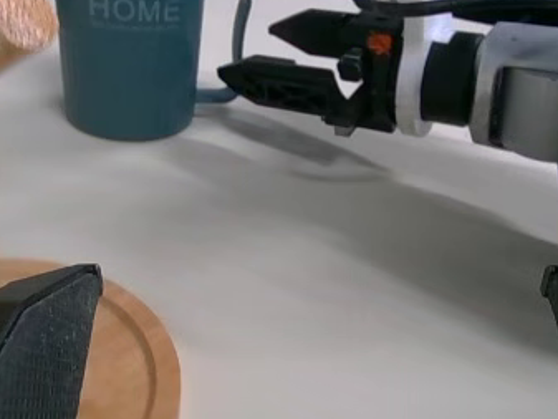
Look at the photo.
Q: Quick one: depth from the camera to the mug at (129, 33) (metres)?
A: 0.33 metres
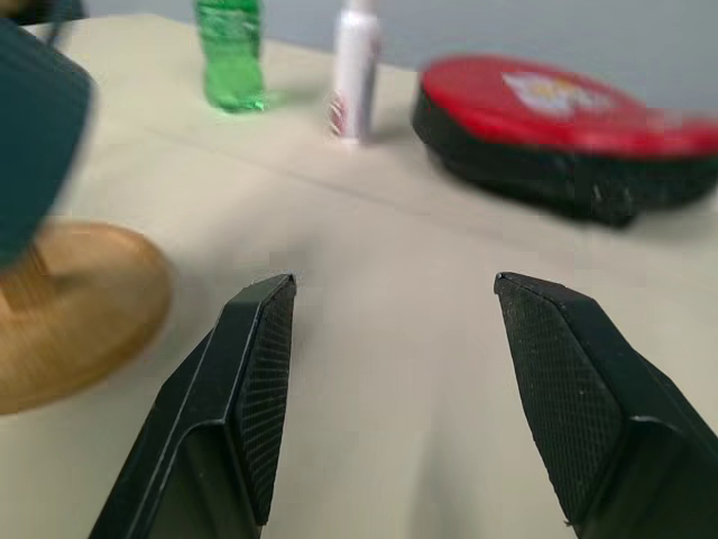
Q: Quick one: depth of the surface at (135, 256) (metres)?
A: 0.25 metres
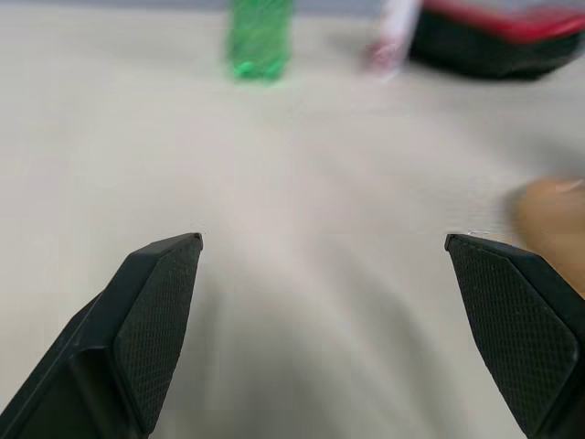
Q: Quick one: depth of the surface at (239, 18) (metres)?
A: 0.32 metres
